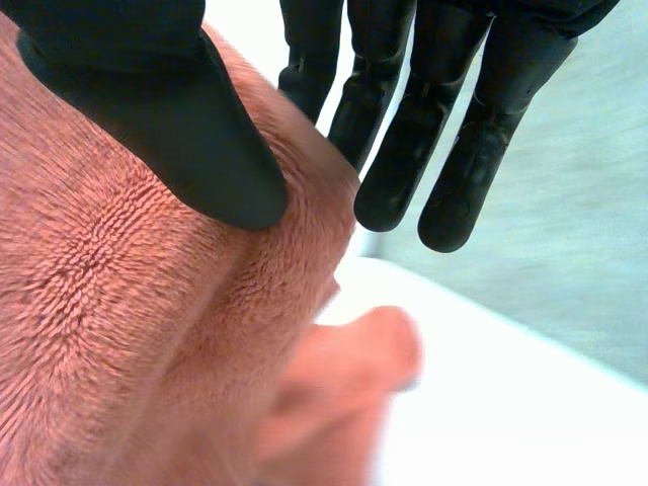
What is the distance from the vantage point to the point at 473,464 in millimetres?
317

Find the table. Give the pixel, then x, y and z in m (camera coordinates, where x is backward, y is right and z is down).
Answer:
(527, 406), at (-0.405, 0.211, 0.171)

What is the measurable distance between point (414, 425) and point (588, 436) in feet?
0.562

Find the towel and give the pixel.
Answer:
(112, 335)

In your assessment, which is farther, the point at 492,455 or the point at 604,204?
the point at 604,204

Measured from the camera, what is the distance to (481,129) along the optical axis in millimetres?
128

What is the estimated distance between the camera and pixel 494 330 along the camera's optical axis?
0.582m

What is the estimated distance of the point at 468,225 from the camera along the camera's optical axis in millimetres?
126

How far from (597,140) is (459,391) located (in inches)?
15.76

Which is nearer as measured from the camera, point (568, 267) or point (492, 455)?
point (492, 455)

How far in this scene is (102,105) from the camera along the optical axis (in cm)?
6.5

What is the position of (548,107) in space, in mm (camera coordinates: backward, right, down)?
(-599, 345, -200)

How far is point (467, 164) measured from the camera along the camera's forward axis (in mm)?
127

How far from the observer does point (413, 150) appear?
5.37 inches

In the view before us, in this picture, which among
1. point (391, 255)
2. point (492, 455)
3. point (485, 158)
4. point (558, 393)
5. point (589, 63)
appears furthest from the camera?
point (391, 255)

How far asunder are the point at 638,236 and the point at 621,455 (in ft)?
0.932

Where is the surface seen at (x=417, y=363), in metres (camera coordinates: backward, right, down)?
(-0.448, 0.109, 0.140)

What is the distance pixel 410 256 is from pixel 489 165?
0.727 metres

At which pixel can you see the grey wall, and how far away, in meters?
(587, 224), 0.555 meters

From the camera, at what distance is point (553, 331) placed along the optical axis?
0.594 metres
